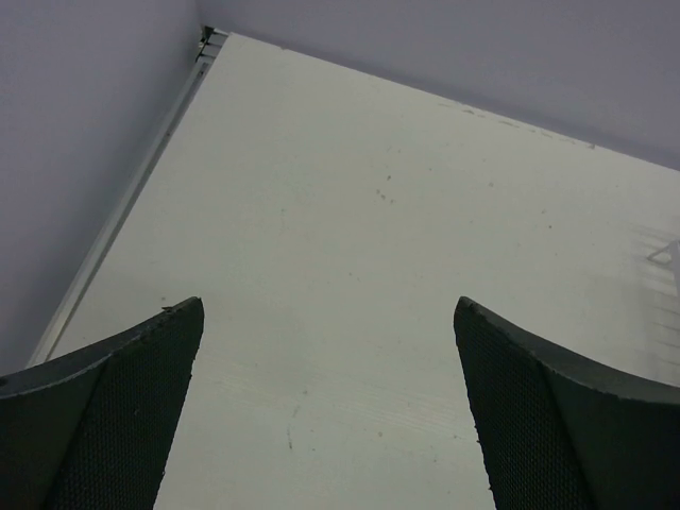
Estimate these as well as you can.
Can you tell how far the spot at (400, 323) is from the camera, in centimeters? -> 51.1
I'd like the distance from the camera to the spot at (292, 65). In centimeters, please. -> 67.4
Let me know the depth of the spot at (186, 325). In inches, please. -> 5.3
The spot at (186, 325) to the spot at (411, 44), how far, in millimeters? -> 640
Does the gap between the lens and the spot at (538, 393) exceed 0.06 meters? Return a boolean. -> true
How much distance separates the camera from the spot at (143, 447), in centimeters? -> 10.6
